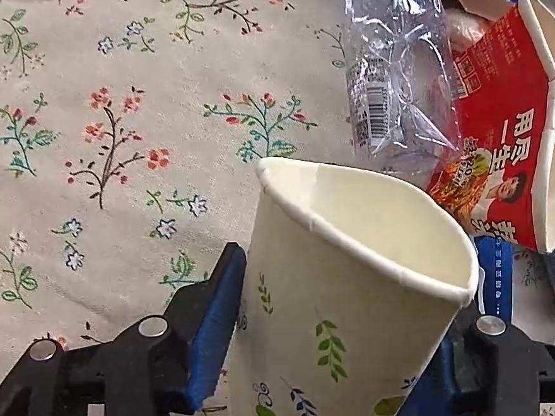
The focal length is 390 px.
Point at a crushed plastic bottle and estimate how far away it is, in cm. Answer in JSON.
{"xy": [393, 43], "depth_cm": 19.4}
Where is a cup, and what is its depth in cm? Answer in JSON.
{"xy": [349, 320], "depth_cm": 7.2}
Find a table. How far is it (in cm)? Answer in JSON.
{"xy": [78, 55], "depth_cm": 17.4}
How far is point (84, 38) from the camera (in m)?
0.177
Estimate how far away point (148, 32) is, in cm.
19.1
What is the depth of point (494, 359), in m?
0.066
